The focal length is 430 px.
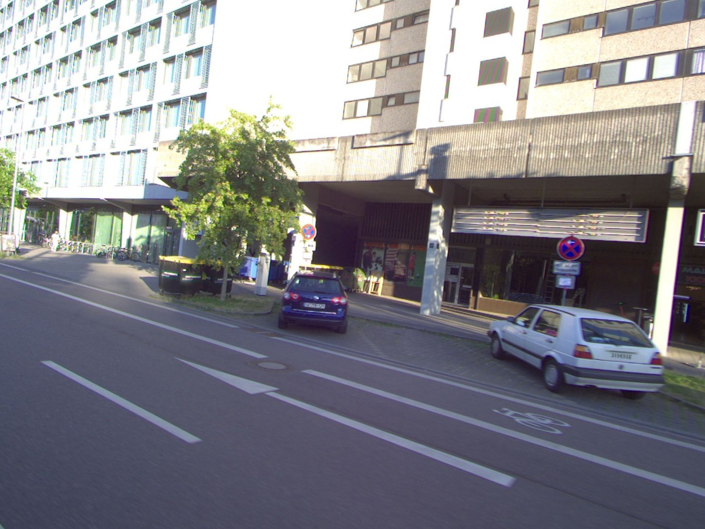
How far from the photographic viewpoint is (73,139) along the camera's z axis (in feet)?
115

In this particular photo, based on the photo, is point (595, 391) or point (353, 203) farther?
point (353, 203)

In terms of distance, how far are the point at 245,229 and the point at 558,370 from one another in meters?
9.16

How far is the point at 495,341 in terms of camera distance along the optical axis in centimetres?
1022

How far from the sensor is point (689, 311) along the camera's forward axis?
24417 mm

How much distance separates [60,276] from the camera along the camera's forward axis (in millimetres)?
17922

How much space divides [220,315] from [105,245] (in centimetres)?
3224

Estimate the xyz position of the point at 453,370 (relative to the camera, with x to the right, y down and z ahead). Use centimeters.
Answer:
(197, 199, 844)

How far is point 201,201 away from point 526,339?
9.92 meters

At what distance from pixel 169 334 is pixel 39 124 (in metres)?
42.4

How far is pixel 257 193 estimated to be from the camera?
560 inches

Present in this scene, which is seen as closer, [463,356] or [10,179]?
[463,356]

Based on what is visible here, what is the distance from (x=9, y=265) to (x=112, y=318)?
15197 millimetres

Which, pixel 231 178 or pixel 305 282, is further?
pixel 231 178

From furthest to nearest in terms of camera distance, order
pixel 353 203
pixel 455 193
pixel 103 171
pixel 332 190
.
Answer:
pixel 103 171, pixel 353 203, pixel 332 190, pixel 455 193

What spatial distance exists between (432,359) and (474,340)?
328 centimetres

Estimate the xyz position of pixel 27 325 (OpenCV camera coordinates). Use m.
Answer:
(-5.53, 1.00, 7.30)

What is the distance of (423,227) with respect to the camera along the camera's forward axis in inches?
926

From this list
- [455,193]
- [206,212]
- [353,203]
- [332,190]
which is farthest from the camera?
[353,203]

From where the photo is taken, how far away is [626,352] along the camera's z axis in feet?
23.4

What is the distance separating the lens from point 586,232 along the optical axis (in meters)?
14.3

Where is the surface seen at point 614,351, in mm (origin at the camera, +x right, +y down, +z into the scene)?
(4260, 1366, 7102)

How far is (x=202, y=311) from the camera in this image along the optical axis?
12.6 metres
